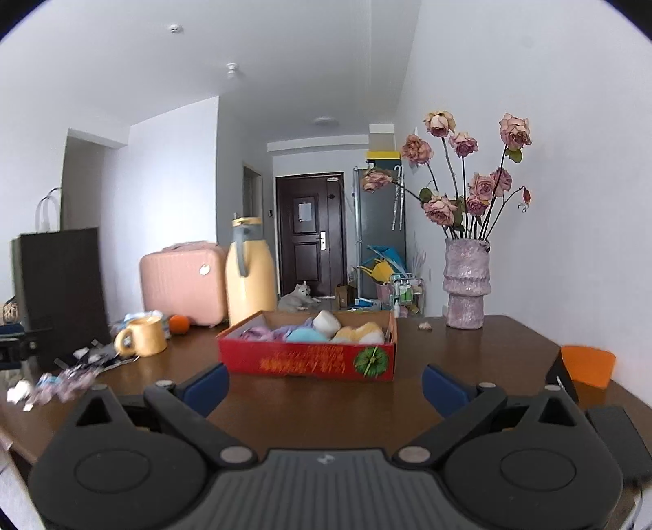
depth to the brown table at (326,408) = 0.42 m
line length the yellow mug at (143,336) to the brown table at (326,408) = 0.47 m
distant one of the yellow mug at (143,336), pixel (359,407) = the yellow mug at (143,336)
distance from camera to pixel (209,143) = 2.77 m
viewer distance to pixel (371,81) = 2.45 m
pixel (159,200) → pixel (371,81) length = 2.60 m
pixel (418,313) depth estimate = 2.35 m
